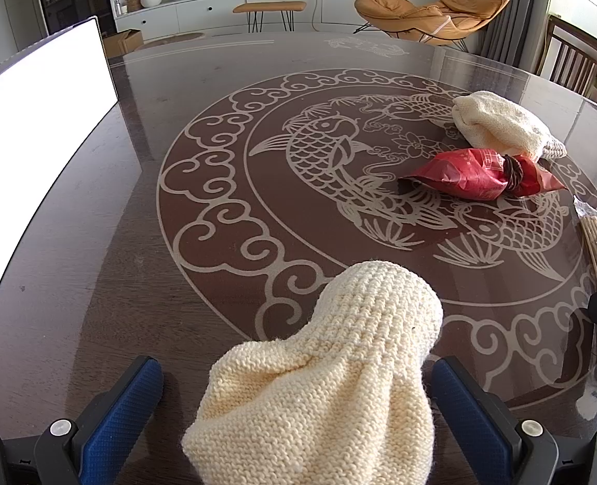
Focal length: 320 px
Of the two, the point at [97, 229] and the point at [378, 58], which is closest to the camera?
point at [97, 229]
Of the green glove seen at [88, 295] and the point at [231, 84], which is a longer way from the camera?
Not in frame
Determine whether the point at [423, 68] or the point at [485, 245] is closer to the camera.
point at [485, 245]
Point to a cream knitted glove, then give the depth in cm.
[317, 426], 6.2 cm
